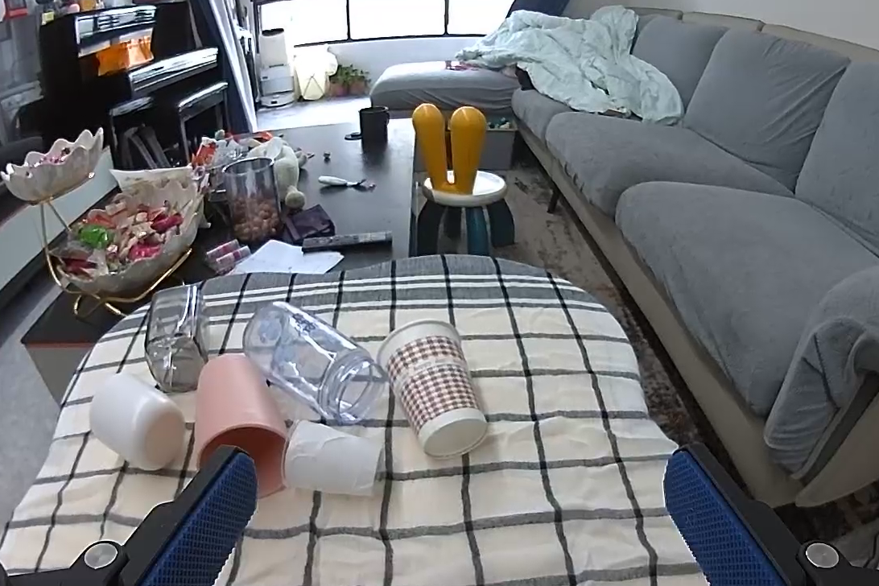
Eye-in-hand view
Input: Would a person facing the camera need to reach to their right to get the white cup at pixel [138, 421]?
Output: yes
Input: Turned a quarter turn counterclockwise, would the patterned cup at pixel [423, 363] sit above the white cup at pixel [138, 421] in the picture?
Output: yes
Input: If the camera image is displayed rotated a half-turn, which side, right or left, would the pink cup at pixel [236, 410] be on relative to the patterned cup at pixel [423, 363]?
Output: right
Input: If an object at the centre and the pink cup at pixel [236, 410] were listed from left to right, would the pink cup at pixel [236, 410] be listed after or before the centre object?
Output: before
